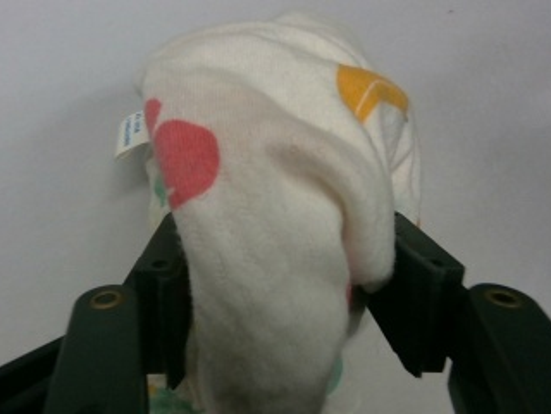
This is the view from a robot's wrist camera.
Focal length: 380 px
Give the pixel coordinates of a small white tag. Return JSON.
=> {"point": [133, 131]}
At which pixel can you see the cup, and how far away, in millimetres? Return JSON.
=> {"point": null, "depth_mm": null}
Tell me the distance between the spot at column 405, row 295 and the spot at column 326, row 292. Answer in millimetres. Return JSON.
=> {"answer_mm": 19}
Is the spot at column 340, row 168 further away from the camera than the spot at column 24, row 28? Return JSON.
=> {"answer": false}
